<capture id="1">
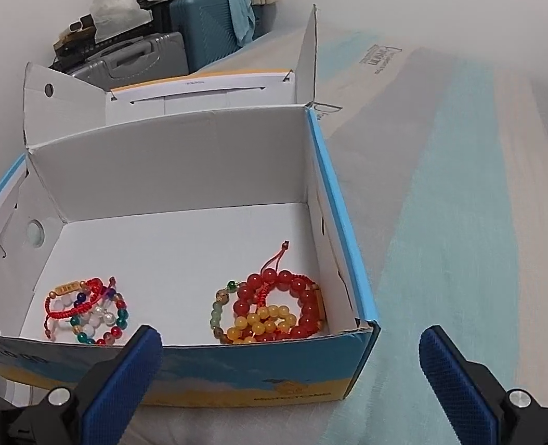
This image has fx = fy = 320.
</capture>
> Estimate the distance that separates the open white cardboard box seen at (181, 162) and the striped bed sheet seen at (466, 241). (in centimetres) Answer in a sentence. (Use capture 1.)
The Euclidean distance from the open white cardboard box seen at (181, 162) to the striped bed sheet seen at (466, 241) measures 31.6 centimeters.
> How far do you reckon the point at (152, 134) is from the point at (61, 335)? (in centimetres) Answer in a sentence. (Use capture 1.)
The distance of the point at (152, 134) from the point at (61, 335) is about 21.7 centimeters.
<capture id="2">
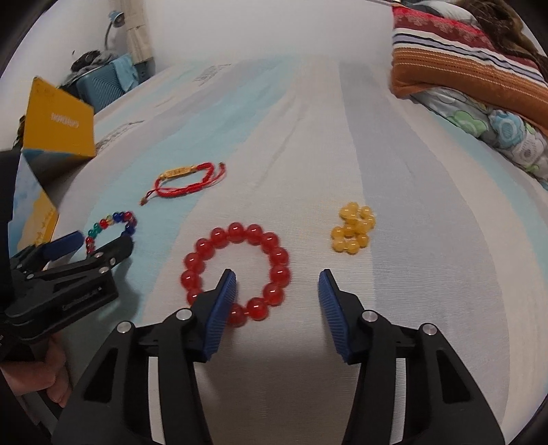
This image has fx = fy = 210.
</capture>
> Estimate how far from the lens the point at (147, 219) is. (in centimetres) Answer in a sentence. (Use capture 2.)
The distance between the lens and the point at (147, 219) is 16.5 centimeters.
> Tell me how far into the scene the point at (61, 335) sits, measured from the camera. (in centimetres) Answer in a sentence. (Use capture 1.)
The point at (61, 335) lies at roughly 24.7 centimeters from the camera.
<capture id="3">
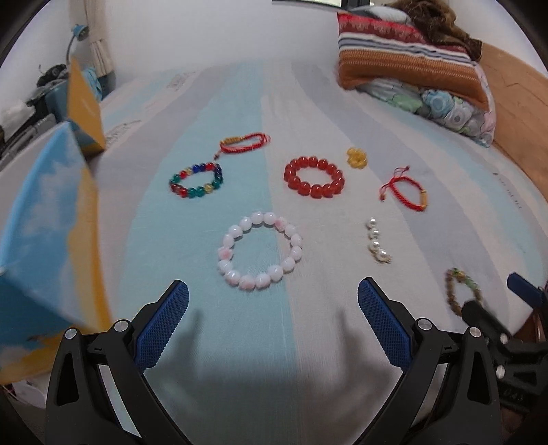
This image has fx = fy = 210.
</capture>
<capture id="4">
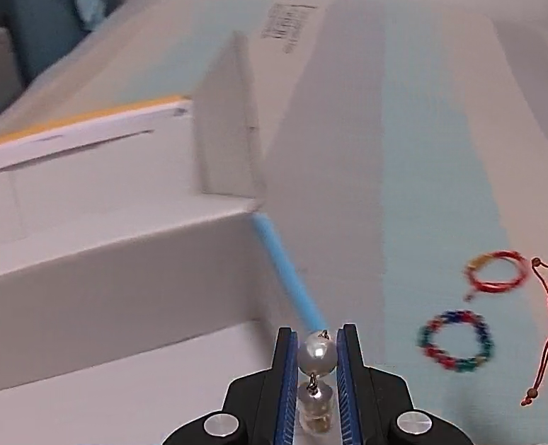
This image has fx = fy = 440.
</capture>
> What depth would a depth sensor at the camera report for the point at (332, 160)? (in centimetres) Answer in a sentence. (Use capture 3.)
The picture puts the point at (332, 160) at a depth of 27.3 centimeters.
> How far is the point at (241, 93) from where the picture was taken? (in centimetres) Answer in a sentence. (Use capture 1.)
Along the camera's viewing axis, the point at (241, 93) is 49.7 centimeters out.
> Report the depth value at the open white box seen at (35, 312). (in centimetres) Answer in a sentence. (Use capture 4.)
The distance from the camera to the open white box seen at (35, 312) is 26.1 centimeters.
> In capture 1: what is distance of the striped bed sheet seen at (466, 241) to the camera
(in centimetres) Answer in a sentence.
The scene depth at the striped bed sheet seen at (466, 241) is 30.4 centimeters.
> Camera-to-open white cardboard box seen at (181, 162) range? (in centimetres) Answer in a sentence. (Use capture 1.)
Seen from the camera, the open white cardboard box seen at (181, 162) lies at a depth of 32.1 centimeters.
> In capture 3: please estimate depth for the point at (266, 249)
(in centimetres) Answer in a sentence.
The range from the camera to the point at (266, 249) is 17.6 centimeters.
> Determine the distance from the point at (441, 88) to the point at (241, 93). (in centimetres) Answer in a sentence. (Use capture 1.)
Between the point at (441, 88) and the point at (241, 93), the distance is 56.1 centimeters.
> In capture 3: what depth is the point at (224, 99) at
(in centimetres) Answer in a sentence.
The distance from the camera to the point at (224, 99) is 49.2 centimeters.
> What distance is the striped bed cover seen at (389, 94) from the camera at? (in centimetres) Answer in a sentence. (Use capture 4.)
The picture puts the striped bed cover seen at (389, 94) at a depth of 70.2 centimeters.
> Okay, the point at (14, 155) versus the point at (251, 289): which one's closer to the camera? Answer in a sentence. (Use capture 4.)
Between the point at (251, 289) and the point at (14, 155), the nearer to the camera turns out to be the point at (251, 289).
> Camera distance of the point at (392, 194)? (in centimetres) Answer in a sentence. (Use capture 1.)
The camera's distance to the point at (392, 194) comes out to 37.3 centimeters.
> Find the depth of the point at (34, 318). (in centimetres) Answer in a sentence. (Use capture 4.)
The z-distance from the camera to the point at (34, 318) is 26.4 centimeters.
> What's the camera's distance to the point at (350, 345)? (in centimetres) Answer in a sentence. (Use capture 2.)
The point at (350, 345) lies at roughly 6.4 centimeters from the camera.
